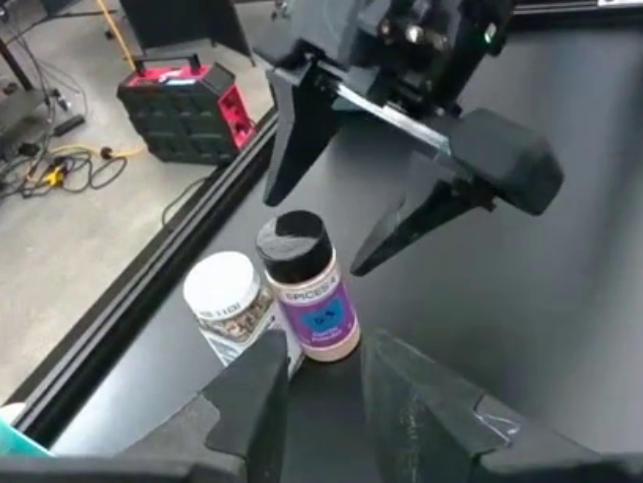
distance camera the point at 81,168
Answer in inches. It's roughly 100.7 in from the lens.
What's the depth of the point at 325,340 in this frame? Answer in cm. It's about 34.7 cm away.
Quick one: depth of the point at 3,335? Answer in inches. Roughly 70.3 in from the viewpoint.
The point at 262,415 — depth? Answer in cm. Somewhere near 6.7 cm.
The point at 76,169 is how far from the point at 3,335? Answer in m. Just about 1.057 m.
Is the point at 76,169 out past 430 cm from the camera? No
